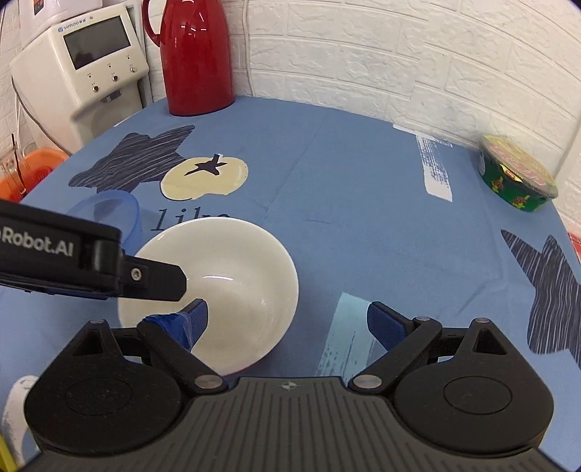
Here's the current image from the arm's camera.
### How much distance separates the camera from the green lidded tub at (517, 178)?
26 centimetres

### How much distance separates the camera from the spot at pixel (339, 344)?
18 centimetres

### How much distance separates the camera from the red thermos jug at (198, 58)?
38 centimetres

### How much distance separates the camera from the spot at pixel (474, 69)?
31 centimetres

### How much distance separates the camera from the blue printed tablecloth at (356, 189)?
30 centimetres

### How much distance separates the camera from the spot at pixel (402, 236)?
25 centimetres

